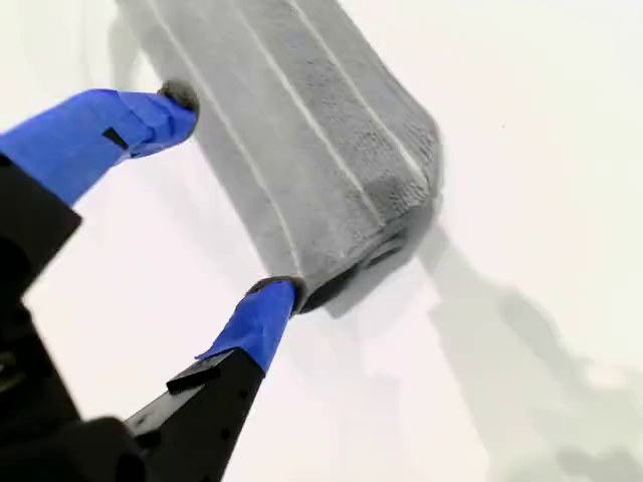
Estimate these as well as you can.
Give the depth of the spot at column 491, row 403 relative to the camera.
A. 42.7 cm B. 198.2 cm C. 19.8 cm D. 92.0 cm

C. 19.8 cm

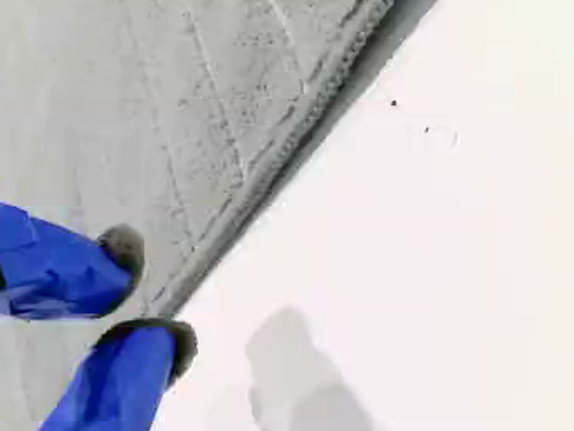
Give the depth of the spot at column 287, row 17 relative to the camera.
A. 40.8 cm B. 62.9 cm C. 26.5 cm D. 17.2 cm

D. 17.2 cm

